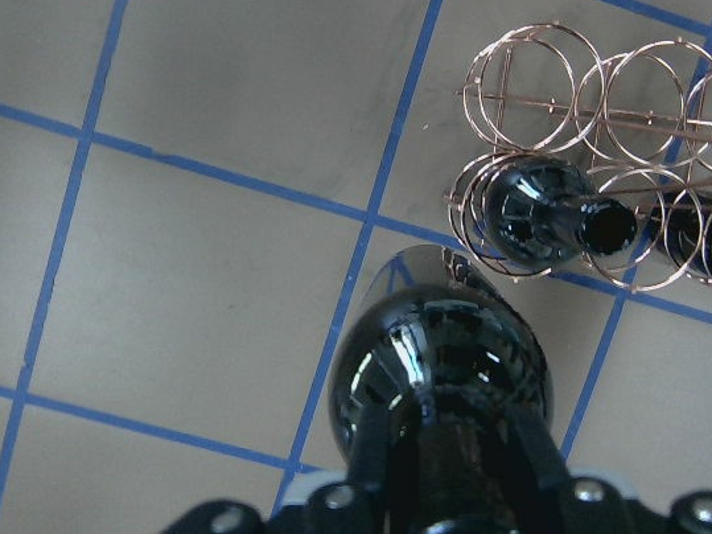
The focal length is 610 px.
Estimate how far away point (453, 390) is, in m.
0.162
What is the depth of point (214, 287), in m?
0.529
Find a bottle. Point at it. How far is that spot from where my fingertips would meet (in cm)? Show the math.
Where the fingertips would meet: at (448, 442), depth ≈ 16.0 cm
Bottle: at (547, 216), depth ≈ 33.7 cm
Forward = object depth − fingertip depth = 33.7 − 16.0 = 17.7 cm
Right of the fingertips ≈ 6.7 cm
Down from the fingertips ≈ -5.8 cm
Distance = √(forward² + right² + down²) = √(17.7² + 6.7² + (-5.8)²) = 19.8 cm
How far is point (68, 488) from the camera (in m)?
0.546
